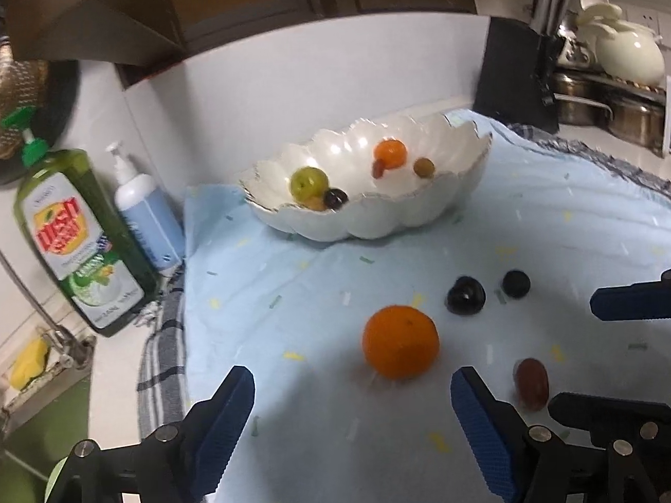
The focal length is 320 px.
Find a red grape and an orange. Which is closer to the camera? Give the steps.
Red grape: pixel (530, 383), depth ≈ 14.9 cm
Orange: pixel (400, 341), depth ≈ 17.0 cm
Compare the depths: 14.9 < 17.0
Closer to the camera: red grape
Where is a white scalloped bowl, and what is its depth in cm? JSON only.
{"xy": [407, 218], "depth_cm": 26.0}
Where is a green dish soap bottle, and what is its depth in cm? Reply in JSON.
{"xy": [80, 241], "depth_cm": 23.6}
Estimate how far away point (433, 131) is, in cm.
38.3
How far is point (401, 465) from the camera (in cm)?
14.3
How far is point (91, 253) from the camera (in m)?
0.25
